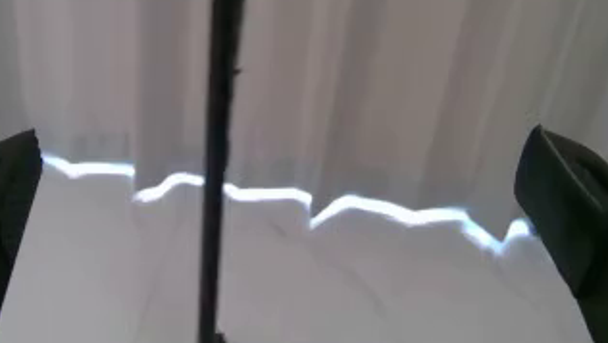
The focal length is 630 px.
Q1. Is distance camera to pixel column 318, row 295 smaller than 0.7 meters? Answer yes or no.
A1. No.

Q2. Between pixel column 249, row 340 and pixel column 193, row 103, which is at greater depth? Tell me briefly.
A2. Farther: pixel column 193, row 103

Q3. In this image, is pixel column 393, row 153 over 2.2 meters away from the camera? Answer yes or no.
A3. No.

